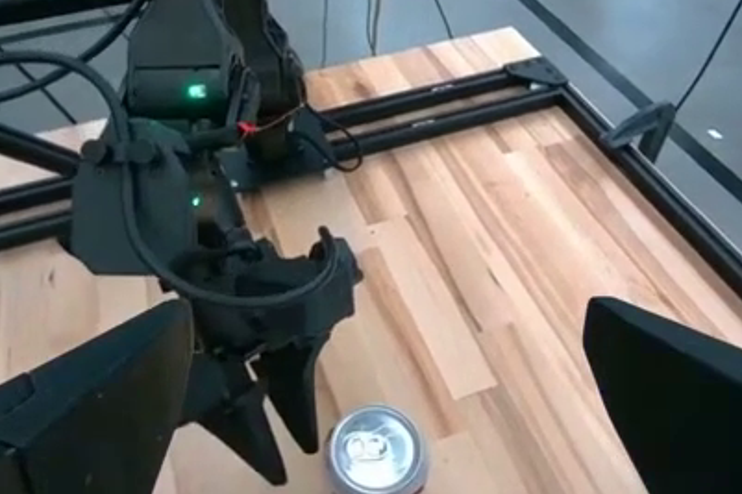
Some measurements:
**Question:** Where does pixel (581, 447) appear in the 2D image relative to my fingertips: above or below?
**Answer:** below

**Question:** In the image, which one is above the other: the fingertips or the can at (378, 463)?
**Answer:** the fingertips

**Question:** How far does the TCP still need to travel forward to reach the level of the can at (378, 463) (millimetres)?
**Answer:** 176

